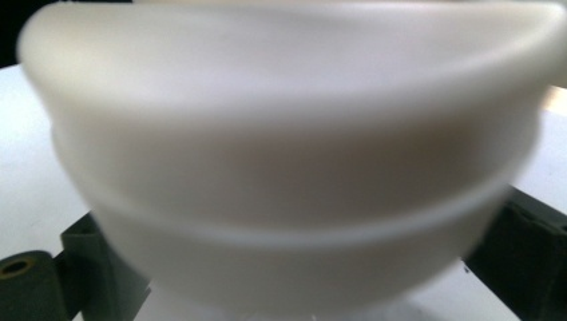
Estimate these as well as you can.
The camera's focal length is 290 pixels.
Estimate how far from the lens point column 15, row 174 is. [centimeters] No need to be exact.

19cm.

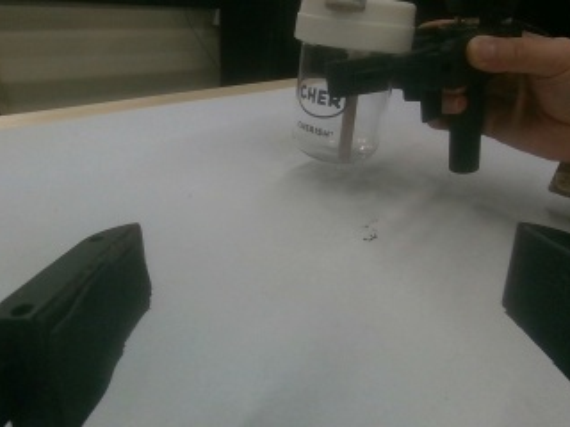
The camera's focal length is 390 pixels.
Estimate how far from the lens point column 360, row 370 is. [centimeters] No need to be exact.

17cm.

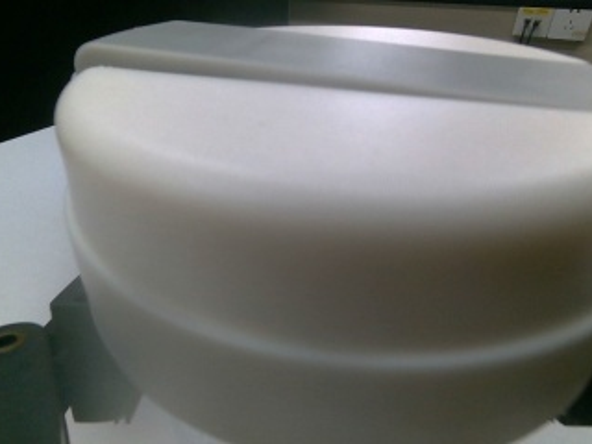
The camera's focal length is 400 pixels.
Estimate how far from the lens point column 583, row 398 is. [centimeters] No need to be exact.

8cm.

